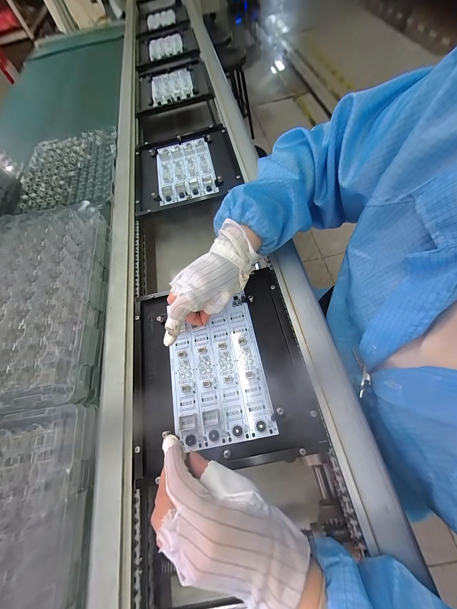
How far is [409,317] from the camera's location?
218 mm

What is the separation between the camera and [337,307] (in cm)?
35.2

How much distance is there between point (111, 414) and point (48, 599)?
0.527ft

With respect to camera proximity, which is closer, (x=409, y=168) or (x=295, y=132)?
(x=409, y=168)

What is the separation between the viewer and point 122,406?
313 millimetres

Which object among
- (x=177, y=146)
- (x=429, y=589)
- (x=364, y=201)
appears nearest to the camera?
(x=429, y=589)

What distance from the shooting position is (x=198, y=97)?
0.65 meters

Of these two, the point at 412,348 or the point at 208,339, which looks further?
the point at 208,339

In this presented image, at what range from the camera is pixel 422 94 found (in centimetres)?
19.4

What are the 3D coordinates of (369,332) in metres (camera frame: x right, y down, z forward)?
(0.163, 0.032, 0.260)

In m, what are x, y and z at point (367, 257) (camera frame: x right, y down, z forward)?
(0.167, -0.056, 0.269)

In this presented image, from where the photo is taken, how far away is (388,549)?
0.680ft

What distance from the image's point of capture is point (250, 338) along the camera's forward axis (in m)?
0.33

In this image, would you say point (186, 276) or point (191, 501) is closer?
point (191, 501)

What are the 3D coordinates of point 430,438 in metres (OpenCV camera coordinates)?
(0.184, 0.122, 0.205)

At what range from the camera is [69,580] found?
0.747 feet

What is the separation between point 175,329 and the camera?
28.0cm

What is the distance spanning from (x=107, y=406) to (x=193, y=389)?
122mm

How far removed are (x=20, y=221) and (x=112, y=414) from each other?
14.72 inches

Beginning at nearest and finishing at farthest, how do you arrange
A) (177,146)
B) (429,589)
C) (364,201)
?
(429,589) < (364,201) < (177,146)

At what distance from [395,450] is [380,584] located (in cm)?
11.9

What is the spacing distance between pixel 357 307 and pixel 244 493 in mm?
240

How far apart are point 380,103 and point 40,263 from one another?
0.51 meters
